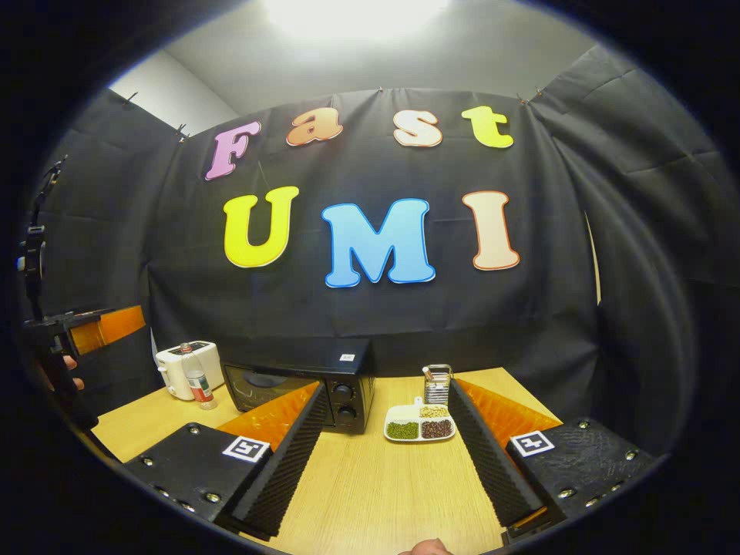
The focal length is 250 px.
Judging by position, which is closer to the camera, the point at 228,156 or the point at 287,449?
the point at 287,449

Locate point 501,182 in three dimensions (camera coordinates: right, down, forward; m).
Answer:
(0.493, -0.416, 0.780)

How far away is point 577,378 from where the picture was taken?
2.105 feet

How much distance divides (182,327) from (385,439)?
3.124 feet

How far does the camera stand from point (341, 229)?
2.696 feet

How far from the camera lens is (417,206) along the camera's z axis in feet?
2.630

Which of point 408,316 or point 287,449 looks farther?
point 408,316

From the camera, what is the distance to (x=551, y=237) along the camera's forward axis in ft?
2.417

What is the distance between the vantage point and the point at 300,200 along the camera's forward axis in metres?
0.864

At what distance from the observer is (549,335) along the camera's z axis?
0.713 meters

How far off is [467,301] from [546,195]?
0.599 metres

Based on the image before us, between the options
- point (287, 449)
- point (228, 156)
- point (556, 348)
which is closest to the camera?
point (287, 449)

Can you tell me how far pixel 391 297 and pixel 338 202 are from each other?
42.6cm

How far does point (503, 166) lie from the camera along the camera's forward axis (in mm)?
782

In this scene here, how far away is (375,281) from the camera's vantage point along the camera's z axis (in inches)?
31.82

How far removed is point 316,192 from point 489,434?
3.055ft

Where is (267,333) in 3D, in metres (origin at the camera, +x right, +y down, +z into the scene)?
(-0.386, 0.235, 0.851)

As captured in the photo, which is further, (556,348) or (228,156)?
(228,156)

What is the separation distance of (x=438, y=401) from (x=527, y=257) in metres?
0.633

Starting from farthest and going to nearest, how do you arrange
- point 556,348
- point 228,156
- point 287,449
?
point 228,156 > point 556,348 > point 287,449

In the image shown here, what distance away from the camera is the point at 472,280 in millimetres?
776

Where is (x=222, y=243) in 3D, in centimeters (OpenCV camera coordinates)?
(-60.6, -15.8, 87.7)

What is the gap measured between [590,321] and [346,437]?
96.4 centimetres
